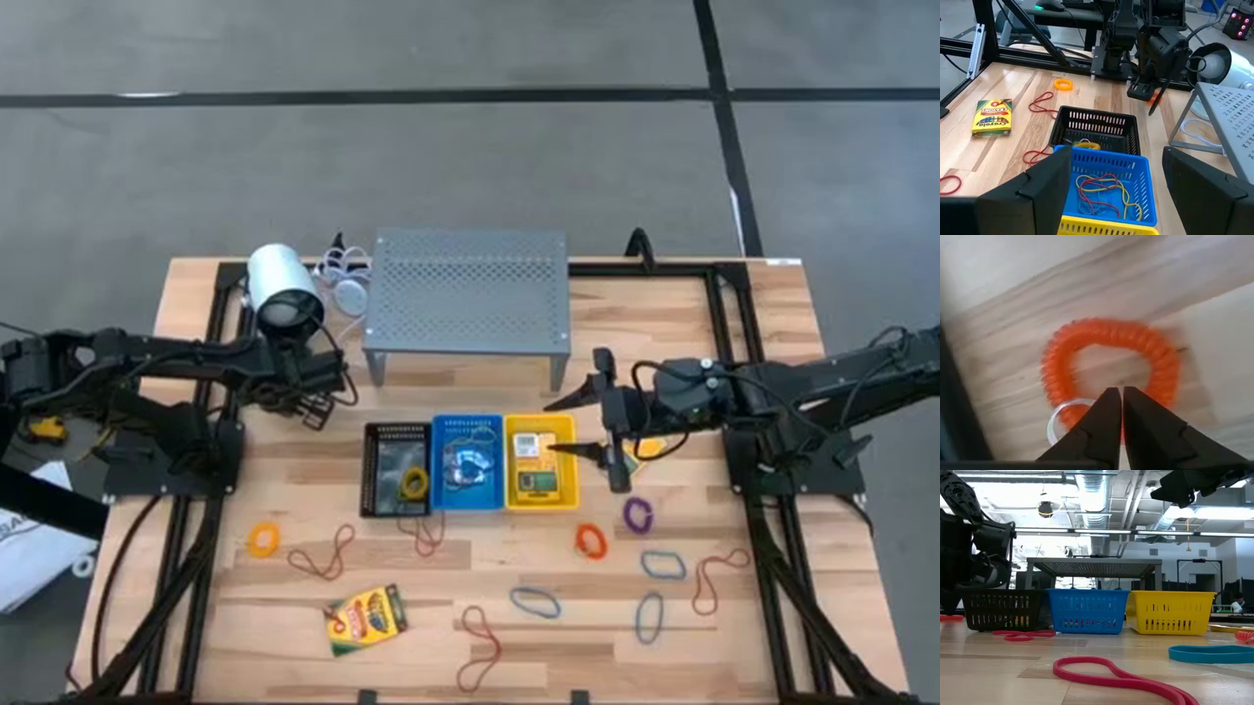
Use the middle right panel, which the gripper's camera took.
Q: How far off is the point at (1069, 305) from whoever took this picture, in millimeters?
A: Roughly 123mm from the viewpoint.
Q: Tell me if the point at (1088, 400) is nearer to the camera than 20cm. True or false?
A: true
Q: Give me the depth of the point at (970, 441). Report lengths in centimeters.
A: Roughly 14.1cm.
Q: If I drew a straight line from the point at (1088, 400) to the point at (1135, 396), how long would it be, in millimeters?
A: Estimated: 33mm.
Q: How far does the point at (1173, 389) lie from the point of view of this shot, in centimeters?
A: Around 11.1cm.
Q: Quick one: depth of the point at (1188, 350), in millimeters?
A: The point at (1188, 350) sits about 110mm away.
